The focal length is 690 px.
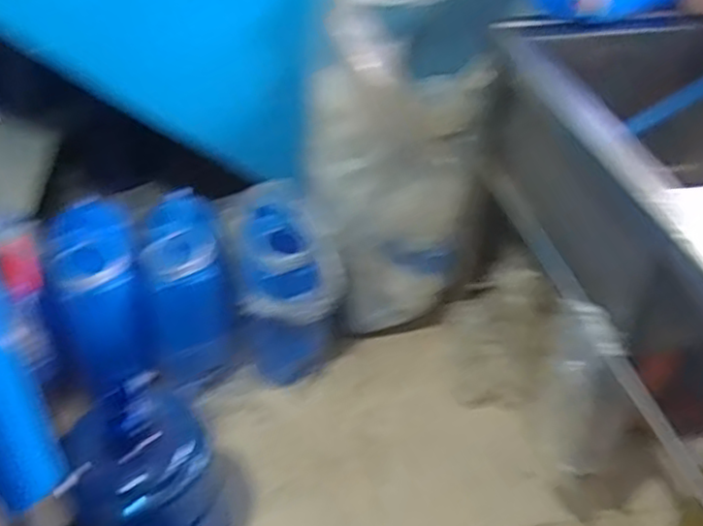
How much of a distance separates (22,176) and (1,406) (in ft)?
3.770

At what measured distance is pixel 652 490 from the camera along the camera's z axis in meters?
1.513

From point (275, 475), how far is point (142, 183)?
1.056 metres

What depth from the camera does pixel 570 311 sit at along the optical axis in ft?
3.885

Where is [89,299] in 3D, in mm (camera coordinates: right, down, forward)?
(-542, 75, 1440)

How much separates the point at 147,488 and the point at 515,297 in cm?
101.2

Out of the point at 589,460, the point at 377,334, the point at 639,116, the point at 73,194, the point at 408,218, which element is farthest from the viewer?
the point at 73,194

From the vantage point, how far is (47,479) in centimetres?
101.6

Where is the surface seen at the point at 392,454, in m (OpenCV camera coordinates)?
(0.093, 0.441, 1.618)

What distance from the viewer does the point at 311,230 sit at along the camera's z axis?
157.7cm

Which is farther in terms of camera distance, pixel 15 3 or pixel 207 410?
pixel 207 410

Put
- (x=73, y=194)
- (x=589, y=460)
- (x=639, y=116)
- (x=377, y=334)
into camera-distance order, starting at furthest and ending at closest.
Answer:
1. (x=73, y=194)
2. (x=377, y=334)
3. (x=639, y=116)
4. (x=589, y=460)

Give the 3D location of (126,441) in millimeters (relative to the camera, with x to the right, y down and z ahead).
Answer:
(-361, 285, 1126)

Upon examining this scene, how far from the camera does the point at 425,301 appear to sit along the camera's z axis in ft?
5.829

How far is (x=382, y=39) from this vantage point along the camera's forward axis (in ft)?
4.647

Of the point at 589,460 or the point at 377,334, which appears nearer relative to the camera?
the point at 589,460

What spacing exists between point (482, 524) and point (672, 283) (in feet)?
2.833

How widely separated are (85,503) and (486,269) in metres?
1.060

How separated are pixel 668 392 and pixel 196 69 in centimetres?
130.5

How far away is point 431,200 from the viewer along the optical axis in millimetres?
1562

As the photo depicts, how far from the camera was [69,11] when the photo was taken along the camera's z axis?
146.3 cm

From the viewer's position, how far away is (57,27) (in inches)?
57.86
